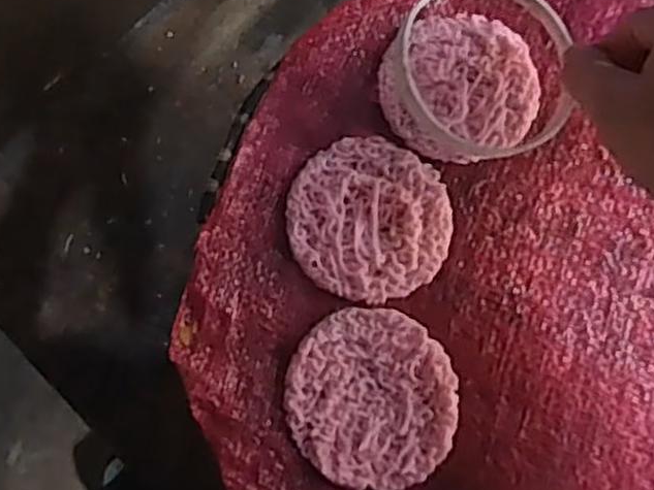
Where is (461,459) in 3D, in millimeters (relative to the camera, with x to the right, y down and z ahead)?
(58, 96, 377)

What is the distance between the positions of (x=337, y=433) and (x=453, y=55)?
19.8cm

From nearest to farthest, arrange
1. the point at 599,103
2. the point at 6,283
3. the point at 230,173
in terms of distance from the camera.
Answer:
the point at 599,103 < the point at 230,173 < the point at 6,283

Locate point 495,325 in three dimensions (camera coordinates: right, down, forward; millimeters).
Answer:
(77, 36, 390)

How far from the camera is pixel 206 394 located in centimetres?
35.2

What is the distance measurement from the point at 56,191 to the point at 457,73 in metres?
0.326

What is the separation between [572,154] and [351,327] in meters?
0.146

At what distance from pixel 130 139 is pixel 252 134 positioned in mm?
242

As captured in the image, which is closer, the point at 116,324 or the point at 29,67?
the point at 29,67

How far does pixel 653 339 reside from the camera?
397 millimetres

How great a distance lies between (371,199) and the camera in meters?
0.382

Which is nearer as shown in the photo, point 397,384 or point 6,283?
point 397,384

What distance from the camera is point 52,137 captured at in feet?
1.869

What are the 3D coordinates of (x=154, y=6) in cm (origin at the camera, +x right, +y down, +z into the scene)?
(-14.4, -20.2, 60.6)

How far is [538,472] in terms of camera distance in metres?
0.379

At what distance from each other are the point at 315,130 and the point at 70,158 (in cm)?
26.9

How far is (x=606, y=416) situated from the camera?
1.271 feet

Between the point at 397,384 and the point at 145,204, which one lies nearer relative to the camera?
the point at 397,384

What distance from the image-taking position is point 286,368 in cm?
36.8

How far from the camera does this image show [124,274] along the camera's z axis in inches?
22.57

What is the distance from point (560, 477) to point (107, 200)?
363 mm

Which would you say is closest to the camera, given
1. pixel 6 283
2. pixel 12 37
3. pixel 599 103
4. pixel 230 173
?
pixel 599 103

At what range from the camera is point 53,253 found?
22.12 inches
